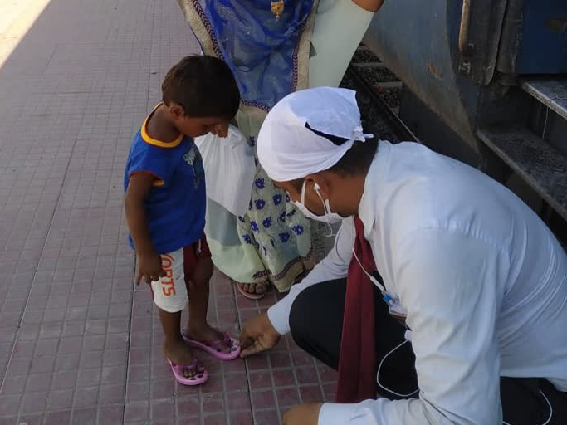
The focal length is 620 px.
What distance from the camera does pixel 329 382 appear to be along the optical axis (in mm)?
2287

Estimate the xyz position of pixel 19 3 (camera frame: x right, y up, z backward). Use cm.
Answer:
(-356, 281, -834)

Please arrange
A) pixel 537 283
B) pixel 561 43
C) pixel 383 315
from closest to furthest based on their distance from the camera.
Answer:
pixel 537 283 < pixel 383 315 < pixel 561 43

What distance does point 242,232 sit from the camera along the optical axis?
2651 millimetres

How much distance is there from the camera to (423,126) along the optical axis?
397cm

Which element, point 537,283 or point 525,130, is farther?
point 525,130

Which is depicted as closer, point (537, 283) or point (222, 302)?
point (537, 283)

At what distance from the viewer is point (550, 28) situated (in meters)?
2.22

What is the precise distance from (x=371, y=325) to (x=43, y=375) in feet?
4.33

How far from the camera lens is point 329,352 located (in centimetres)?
192

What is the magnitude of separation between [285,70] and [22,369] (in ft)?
4.92

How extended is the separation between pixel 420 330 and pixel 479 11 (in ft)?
4.82

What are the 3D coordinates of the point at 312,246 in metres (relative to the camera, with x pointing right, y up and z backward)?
(0.13, -0.15, -2.78)

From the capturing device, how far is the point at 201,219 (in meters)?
2.13

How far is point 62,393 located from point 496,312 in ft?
5.41

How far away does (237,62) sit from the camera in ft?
7.31

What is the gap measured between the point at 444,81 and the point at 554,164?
0.60 m

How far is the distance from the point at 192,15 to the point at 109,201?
5.31 ft

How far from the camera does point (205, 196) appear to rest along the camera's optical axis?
2171 millimetres

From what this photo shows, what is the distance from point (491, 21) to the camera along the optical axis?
2261mm

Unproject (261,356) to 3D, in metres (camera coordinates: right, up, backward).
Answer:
(-0.08, -0.56, -2.40)

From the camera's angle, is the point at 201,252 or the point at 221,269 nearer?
the point at 201,252

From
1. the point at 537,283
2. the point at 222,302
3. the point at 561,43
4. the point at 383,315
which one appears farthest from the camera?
the point at 222,302
